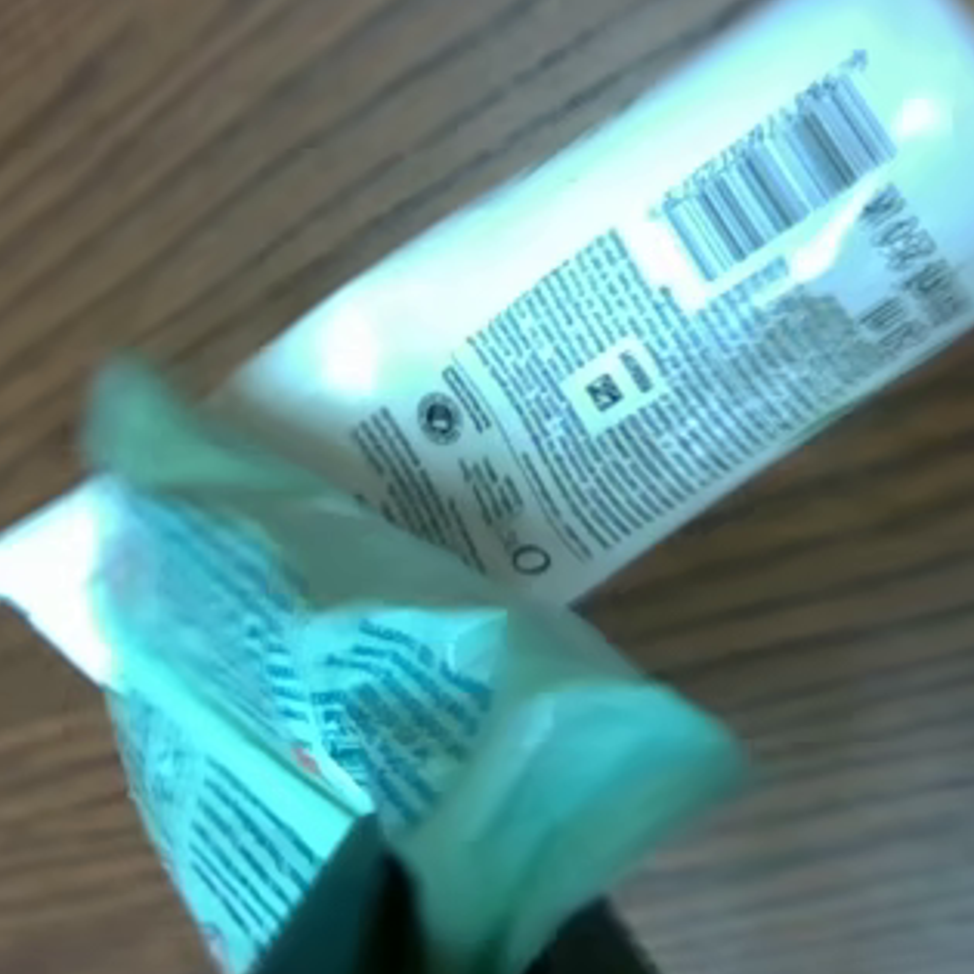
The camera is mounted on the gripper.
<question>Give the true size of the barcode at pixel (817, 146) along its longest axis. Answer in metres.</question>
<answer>0.025 m</answer>
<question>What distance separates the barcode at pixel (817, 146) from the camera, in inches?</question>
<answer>4.5 in</answer>
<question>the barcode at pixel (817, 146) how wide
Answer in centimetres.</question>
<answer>1.2 cm</answer>
